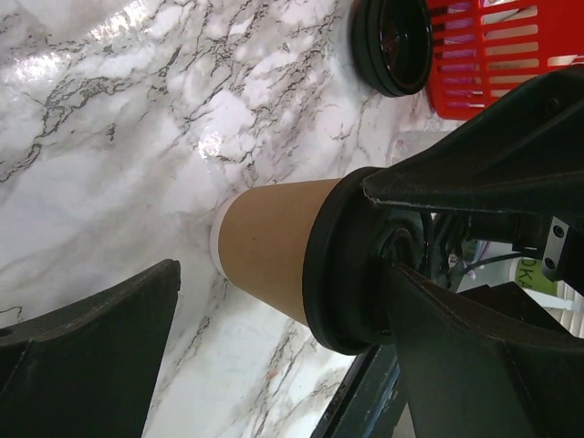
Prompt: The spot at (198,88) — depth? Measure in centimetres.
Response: 19.4 centimetres

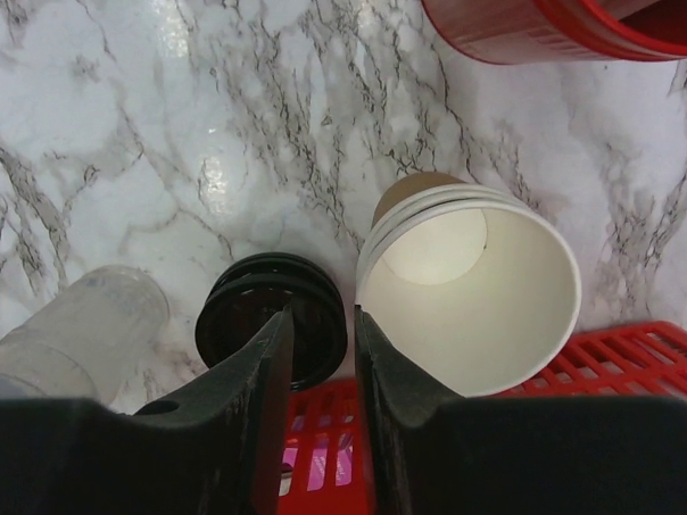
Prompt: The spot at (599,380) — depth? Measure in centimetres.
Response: 25.4 centimetres

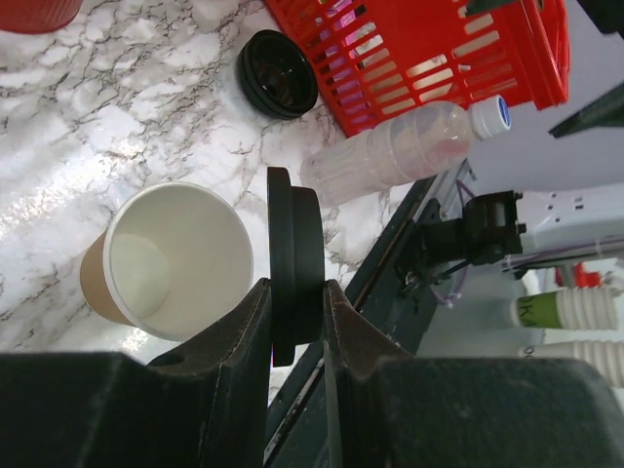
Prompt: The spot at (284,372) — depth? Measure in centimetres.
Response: 35.8 centimetres

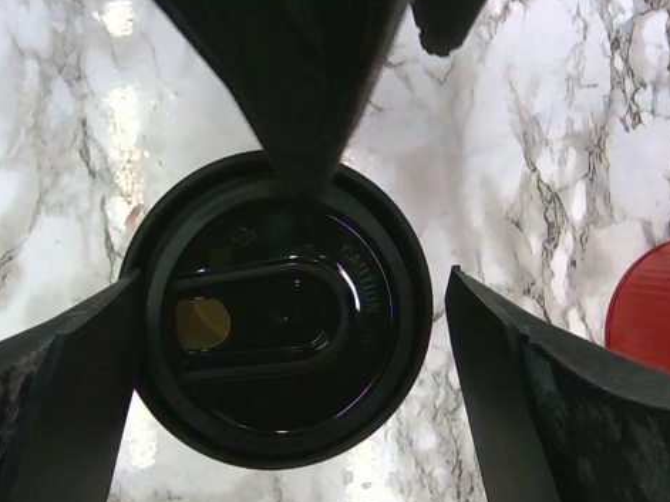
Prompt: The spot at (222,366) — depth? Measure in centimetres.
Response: 14.2 centimetres

